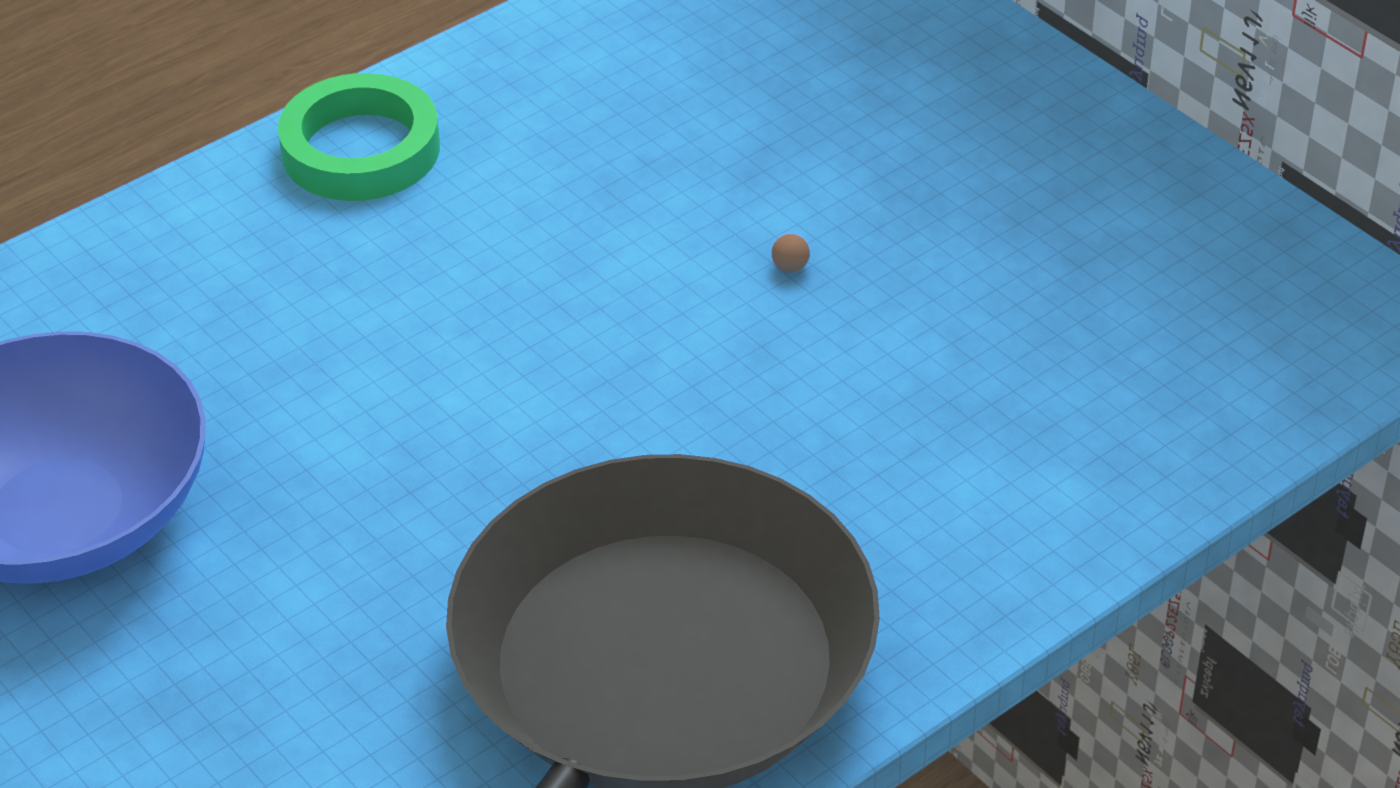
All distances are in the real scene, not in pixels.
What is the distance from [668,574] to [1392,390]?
1.542 feet

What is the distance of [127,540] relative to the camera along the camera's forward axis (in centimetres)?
159.4

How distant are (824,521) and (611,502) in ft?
0.420

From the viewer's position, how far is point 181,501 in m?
1.623

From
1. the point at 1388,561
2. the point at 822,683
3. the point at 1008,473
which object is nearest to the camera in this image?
the point at 822,683

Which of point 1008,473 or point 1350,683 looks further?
point 1350,683

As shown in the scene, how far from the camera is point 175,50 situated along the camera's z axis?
3.437 m

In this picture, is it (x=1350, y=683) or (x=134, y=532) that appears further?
(x=1350, y=683)

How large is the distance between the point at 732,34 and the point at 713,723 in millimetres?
632

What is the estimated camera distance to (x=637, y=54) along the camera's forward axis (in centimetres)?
199.2

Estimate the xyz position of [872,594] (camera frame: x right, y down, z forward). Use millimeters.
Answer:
(96, 111, 1564)

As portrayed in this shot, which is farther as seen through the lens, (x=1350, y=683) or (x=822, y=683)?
(x=1350, y=683)

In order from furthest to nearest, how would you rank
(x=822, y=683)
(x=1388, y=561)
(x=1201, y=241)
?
1. (x=1388, y=561)
2. (x=1201, y=241)
3. (x=822, y=683)

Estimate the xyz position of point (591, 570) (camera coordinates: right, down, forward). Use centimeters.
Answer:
(-6.3, 10.2, 163.5)

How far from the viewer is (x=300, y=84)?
3385 millimetres

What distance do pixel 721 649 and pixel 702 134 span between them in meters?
0.466

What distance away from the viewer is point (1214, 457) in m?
1.699

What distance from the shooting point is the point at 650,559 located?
5.383ft

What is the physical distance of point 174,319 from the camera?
1801 millimetres

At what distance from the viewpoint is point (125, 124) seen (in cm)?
333.5

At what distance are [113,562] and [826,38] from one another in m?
0.673

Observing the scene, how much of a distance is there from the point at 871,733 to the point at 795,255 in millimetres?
378

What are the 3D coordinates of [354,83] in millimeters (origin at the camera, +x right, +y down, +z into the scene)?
(-237, -213, 1934)
